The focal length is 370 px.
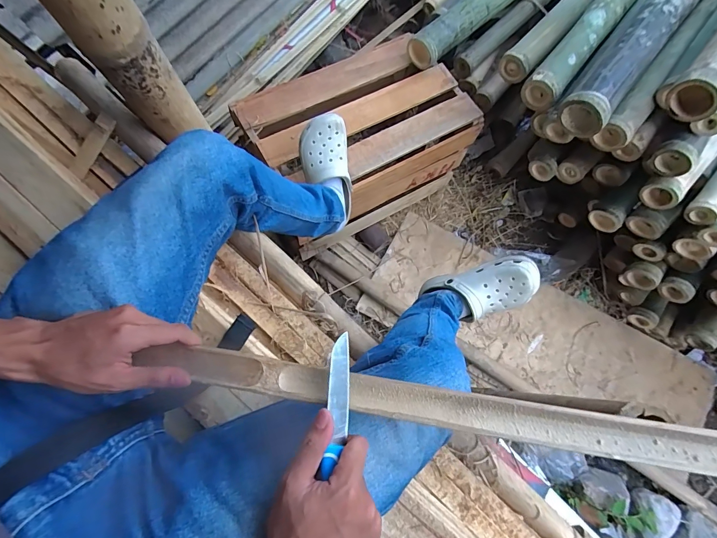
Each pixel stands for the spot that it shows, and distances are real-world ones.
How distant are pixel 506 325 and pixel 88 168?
119.3cm

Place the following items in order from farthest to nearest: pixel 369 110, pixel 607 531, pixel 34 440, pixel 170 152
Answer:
pixel 607 531 → pixel 369 110 → pixel 170 152 → pixel 34 440

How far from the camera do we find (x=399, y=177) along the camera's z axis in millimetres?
1011

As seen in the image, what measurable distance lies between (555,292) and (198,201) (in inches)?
48.60

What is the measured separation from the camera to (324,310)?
0.539 meters

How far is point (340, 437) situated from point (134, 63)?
0.485 m

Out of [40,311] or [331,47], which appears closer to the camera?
[40,311]

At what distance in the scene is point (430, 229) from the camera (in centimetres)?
128.6

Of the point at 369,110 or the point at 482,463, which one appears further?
the point at 369,110

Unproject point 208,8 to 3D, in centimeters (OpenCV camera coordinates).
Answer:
(-46.9, -81.2, 113.9)

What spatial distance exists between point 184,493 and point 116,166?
1.705ft

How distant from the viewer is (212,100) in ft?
4.226

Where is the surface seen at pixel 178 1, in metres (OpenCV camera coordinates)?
(-0.523, -0.780, 1.063)

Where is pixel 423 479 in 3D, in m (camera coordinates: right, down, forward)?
(0.085, 0.275, 0.478)

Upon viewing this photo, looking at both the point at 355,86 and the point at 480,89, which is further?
the point at 480,89

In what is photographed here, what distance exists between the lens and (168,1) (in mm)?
1059

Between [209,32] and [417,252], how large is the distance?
0.993m

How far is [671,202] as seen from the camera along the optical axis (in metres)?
0.795

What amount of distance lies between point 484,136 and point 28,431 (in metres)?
1.412

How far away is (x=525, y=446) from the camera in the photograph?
3.762 ft

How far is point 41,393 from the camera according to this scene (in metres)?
0.336

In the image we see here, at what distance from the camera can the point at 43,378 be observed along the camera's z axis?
11.66 inches

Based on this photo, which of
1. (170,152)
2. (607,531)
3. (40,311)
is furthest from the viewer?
(607,531)
